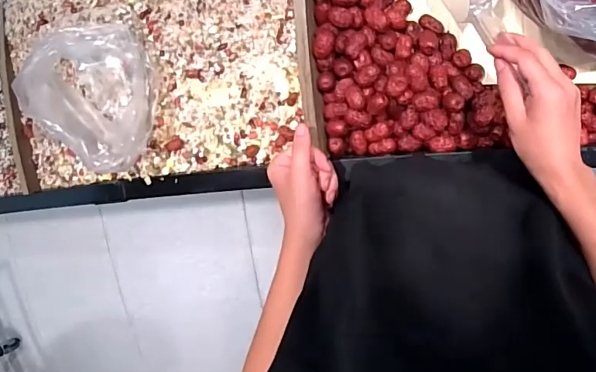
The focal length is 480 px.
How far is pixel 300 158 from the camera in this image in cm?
53.6

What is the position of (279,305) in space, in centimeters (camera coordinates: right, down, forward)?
(-2.3, 12.8, 50.6)

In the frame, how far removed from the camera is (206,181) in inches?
25.85

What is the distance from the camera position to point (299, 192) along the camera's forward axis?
531mm

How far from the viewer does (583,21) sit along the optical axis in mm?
373

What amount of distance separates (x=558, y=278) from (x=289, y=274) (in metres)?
0.295

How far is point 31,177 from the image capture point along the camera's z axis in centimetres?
68.7

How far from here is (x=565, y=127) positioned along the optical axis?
38.3 centimetres

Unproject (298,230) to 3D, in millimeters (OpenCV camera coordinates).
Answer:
(1, 50, 532)

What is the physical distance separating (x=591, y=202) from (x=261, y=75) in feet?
1.441

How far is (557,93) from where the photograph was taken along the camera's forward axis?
370 mm

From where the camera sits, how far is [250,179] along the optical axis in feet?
2.184

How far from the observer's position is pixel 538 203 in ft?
1.374

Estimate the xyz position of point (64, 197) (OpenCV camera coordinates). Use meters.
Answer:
(-0.391, 0.013, 0.720)
